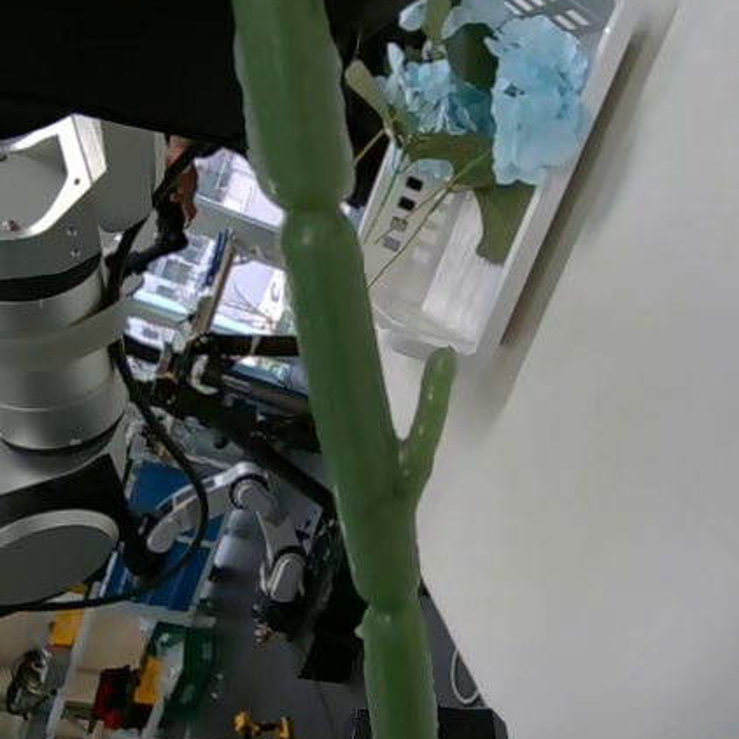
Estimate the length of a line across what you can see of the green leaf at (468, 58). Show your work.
Actual size: about 3.8 cm
Edge pixels: (450, 62), (493, 54)
Size in pixels = sqrt((493 - 450)^2 + (62 - 54)^2) = 44 px
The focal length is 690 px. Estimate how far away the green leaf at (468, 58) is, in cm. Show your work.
Depth = focal length * actual size / size in pixels = 690 * 3.8 / 44 = 59.6 cm
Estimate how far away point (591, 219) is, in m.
0.582
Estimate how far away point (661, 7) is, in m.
0.574
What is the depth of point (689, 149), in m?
0.490
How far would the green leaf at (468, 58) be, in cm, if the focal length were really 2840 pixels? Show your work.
Depth = focal length * actual size / size in pixels = 2840 * 3.8 / 44 = 245.3 cm
